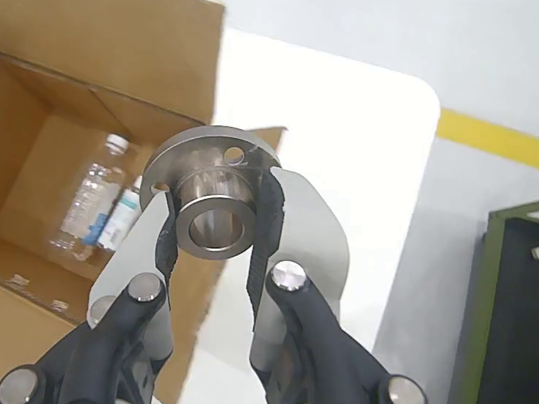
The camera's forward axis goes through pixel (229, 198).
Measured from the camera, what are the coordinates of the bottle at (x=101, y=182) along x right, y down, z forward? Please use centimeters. (-16.8, -2.4, 48.0)
